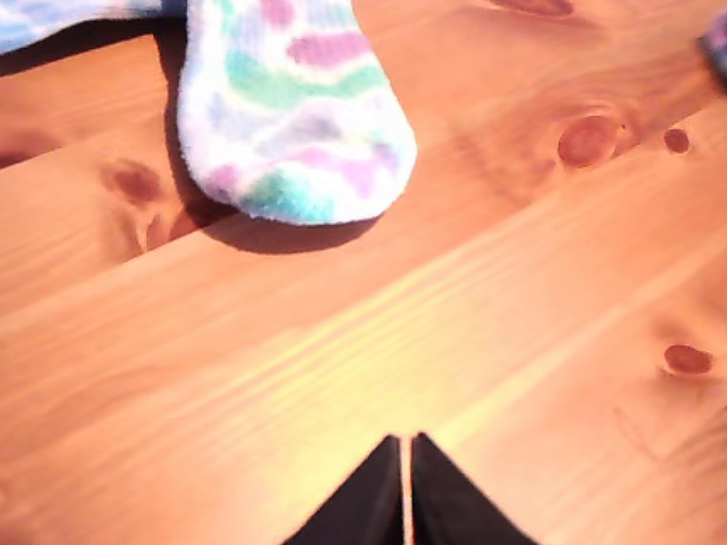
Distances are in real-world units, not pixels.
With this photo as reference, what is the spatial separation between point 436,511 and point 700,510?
16.4 centimetres

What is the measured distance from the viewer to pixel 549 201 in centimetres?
28.4

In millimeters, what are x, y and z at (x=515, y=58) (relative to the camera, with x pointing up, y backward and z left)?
(89, -322, -63)

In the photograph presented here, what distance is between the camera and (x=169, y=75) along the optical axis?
276 mm

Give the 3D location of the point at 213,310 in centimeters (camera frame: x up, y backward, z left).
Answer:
(-1.2, -23.1, 4.5)

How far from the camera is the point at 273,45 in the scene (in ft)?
0.911

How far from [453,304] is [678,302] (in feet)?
0.279

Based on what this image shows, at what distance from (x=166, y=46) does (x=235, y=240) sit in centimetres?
8.6

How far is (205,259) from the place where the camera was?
240 mm

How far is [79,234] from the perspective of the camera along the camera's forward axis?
235 mm

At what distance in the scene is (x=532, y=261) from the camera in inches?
10.53

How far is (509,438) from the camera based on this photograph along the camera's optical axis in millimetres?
229

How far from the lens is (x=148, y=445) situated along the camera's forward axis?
0.677 ft

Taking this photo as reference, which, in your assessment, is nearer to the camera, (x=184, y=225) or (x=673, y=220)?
(x=184, y=225)

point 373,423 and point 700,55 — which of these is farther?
point 700,55

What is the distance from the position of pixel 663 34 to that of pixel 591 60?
0.047 m

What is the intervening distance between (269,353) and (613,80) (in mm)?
199

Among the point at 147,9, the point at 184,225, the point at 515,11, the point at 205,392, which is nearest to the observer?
the point at 205,392

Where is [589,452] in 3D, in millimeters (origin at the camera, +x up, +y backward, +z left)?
(-55, -233, -69)

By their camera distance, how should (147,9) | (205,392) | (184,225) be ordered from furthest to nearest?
(147,9) > (184,225) > (205,392)

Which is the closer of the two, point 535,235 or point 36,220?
point 36,220

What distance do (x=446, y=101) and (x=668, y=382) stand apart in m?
0.133

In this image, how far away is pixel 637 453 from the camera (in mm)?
236
